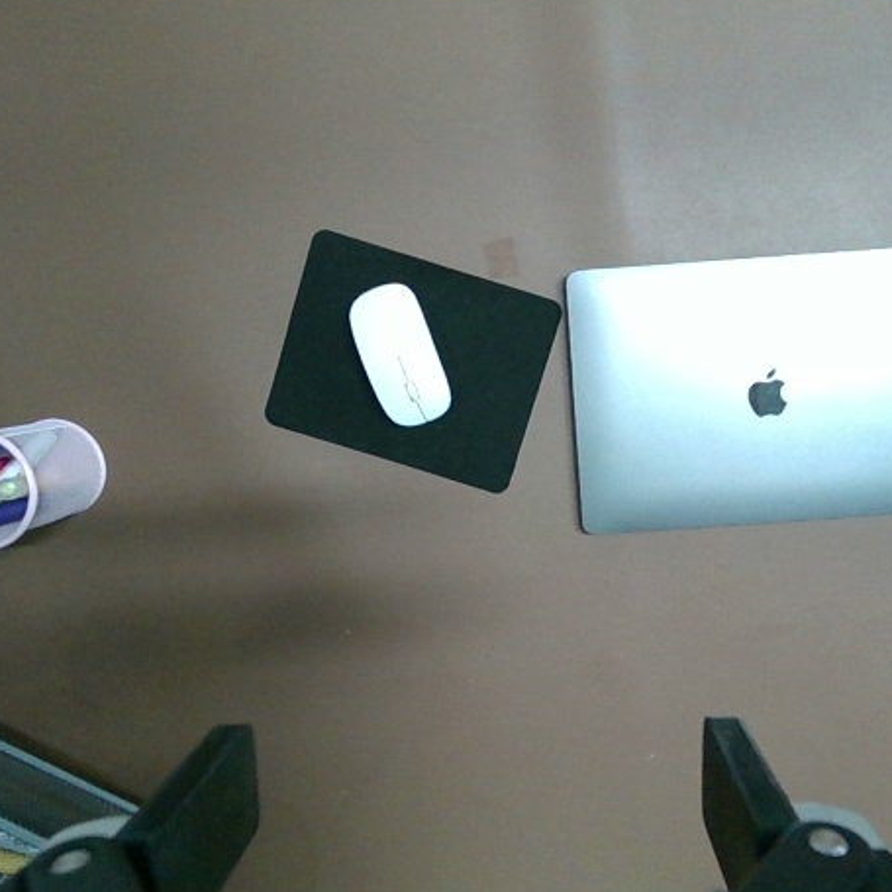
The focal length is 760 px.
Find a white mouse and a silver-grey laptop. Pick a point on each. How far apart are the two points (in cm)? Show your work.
White mouse: pixel (396, 347), depth: about 58.8 cm
Silver-grey laptop: pixel (753, 391), depth: about 60.3 cm
Gap in the image plane: about 28.2 cm
Depth gap = 60.3 - 58.8 = 1.5 cm
Distance = sqrt(gap in the image plane^2 + depth gap^2) = sqrt(28.2^2 + 1.5^2) = 28.2 cm
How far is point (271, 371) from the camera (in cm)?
61.7
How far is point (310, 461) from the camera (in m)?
0.626
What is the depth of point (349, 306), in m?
0.609
